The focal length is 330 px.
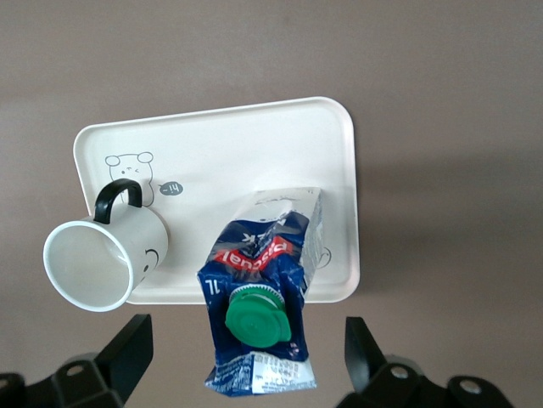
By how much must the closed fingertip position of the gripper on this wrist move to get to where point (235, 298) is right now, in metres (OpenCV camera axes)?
(-0.009, -0.011, 0.007)

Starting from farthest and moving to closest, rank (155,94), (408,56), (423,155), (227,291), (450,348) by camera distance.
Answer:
(450,348) > (155,94) > (423,155) > (408,56) > (227,291)

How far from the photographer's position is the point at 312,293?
1.224 feet

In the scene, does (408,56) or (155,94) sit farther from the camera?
(155,94)

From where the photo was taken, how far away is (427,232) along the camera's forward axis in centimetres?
33.9

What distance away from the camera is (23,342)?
474 mm

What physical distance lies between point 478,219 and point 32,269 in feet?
1.786

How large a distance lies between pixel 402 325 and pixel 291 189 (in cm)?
20.3

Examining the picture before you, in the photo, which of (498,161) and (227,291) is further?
(498,161)

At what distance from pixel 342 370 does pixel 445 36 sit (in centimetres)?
37.6

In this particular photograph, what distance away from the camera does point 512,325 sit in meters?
0.351

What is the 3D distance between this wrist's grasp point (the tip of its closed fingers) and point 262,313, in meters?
0.008

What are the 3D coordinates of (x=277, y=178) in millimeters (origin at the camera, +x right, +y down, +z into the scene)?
(4, -28, 347)

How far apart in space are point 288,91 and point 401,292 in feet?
0.811

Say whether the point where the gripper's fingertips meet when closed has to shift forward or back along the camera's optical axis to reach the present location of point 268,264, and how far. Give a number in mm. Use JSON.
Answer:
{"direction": "forward", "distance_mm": 20}

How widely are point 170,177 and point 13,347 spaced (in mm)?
377

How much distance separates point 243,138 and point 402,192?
172 mm

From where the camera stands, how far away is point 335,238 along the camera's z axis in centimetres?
35.5

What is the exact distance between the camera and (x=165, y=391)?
456 millimetres

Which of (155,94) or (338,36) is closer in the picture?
(338,36)

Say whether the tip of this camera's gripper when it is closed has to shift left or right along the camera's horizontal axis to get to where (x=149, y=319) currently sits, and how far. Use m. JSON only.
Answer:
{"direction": "left", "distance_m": 0.046}

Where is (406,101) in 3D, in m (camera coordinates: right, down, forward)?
(0.126, -0.098, 0.310)

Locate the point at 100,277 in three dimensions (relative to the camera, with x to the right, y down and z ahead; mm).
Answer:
(-193, 80, 363)

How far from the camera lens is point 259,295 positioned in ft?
0.550

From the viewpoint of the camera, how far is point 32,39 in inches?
13.81

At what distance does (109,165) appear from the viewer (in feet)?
1.228

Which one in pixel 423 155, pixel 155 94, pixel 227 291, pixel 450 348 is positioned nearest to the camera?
pixel 227 291
